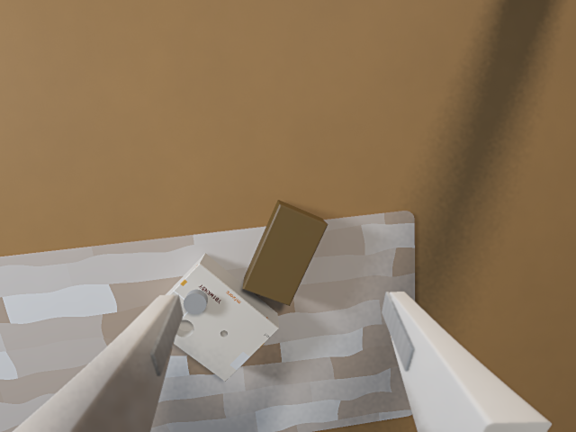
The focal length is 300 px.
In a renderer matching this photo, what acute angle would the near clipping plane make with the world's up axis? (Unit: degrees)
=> 77
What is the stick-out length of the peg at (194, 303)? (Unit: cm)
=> 0.7
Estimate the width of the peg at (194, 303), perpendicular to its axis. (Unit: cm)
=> 1.7
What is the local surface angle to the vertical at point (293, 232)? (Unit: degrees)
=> 90
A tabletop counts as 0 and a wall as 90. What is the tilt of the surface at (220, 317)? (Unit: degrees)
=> 0
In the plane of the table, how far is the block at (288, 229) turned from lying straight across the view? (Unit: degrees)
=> 66
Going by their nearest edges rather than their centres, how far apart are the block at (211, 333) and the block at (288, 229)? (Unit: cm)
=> 0.6
